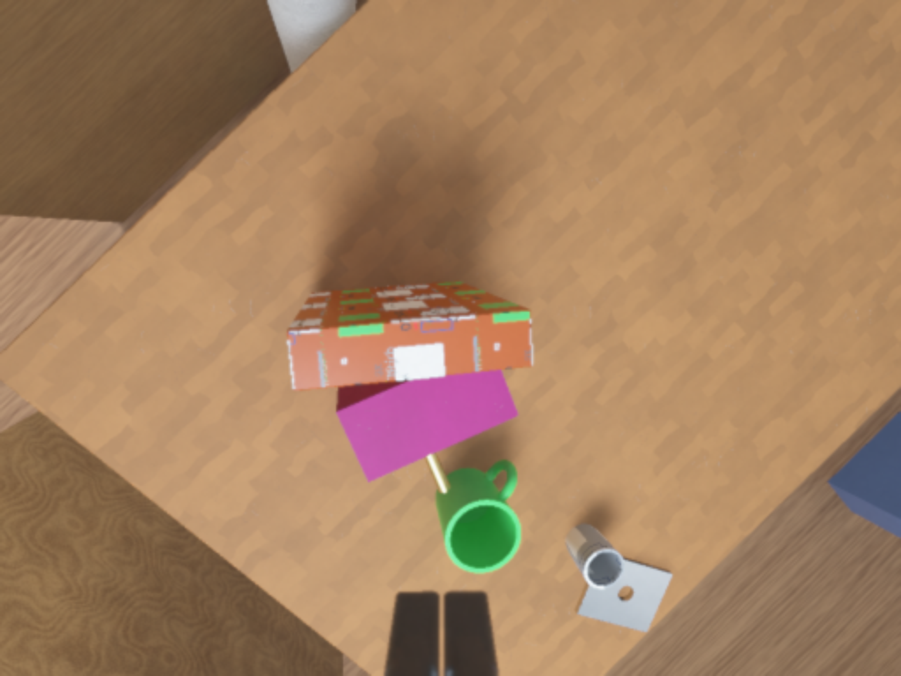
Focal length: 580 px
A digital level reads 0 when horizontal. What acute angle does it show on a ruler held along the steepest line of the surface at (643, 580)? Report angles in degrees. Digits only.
1
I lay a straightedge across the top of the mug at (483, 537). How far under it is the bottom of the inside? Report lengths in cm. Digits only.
8
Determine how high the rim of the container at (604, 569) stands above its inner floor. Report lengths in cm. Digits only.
5
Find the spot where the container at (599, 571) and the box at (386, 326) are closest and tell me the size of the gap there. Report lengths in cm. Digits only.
26
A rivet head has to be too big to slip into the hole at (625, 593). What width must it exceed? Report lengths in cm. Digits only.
2
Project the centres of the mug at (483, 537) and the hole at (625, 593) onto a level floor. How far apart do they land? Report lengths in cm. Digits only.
22
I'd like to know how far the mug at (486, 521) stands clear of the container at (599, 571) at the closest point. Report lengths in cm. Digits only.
9
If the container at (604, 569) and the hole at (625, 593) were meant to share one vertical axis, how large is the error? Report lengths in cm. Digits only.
8
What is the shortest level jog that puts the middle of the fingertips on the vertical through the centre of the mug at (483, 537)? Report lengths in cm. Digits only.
21
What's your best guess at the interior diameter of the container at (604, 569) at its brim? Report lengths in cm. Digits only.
4
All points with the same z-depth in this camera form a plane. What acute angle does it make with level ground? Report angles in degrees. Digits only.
14
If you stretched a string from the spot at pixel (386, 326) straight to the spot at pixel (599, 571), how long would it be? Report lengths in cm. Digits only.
42
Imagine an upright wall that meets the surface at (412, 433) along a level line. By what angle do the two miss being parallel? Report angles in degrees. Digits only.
90
